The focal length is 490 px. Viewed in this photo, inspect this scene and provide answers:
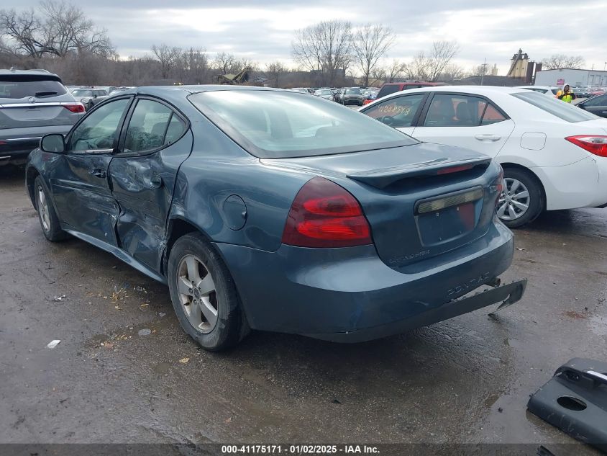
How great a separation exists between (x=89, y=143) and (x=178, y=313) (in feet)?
5.99

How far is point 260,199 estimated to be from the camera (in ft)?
8.13

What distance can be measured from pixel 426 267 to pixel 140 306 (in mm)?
2228

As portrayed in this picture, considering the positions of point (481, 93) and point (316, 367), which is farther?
point (481, 93)

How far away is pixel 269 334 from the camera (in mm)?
3244

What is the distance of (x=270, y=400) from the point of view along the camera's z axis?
8.47 ft

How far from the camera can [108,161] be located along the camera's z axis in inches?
146

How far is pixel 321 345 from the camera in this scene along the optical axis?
3.13 metres

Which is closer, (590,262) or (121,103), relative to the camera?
(121,103)

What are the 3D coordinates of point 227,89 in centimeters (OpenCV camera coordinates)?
(-55, -100, 357)

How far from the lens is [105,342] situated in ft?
10.4

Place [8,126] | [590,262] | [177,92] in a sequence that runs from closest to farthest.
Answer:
[177,92] < [590,262] < [8,126]

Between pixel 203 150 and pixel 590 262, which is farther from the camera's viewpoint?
pixel 590 262

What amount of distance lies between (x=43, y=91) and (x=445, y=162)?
25.5ft

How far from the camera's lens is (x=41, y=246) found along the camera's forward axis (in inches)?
200

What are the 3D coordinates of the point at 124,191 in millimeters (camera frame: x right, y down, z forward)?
(-1274, -255, 3513)

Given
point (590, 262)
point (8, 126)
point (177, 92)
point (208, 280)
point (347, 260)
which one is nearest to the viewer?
point (347, 260)

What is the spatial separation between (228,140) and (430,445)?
192cm

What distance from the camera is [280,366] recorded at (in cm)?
290

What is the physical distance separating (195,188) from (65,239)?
2.94 meters

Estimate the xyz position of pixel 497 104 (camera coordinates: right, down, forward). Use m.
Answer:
(2.24, -1.42, 5.71)

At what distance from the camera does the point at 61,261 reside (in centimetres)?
460

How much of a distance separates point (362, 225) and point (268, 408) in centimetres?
105
